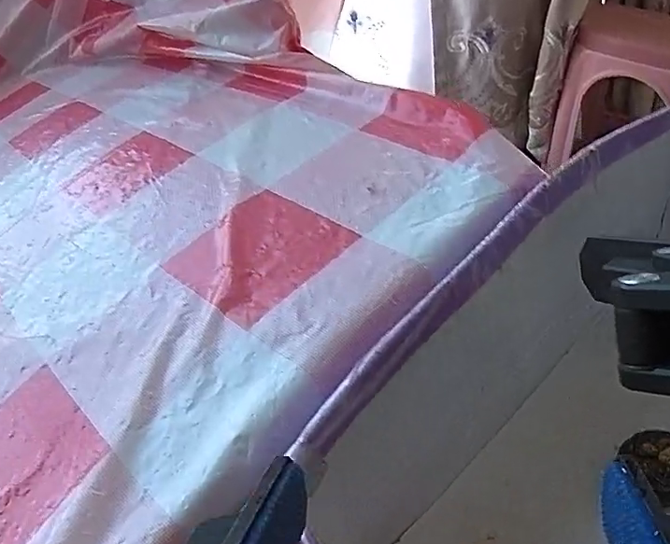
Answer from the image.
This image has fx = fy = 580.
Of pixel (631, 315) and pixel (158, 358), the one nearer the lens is pixel (631, 315).
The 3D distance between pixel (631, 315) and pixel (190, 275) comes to 16 cm.
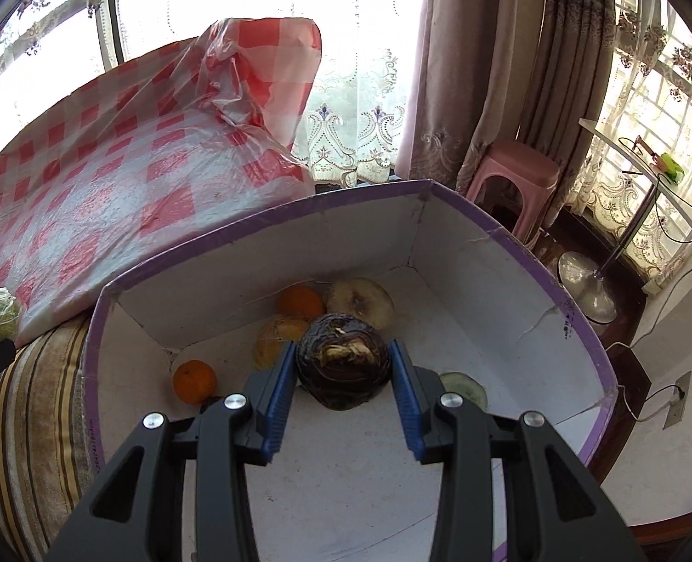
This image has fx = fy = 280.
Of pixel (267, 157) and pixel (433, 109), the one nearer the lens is pixel (267, 157).
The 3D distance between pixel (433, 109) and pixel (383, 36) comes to 32 cm.
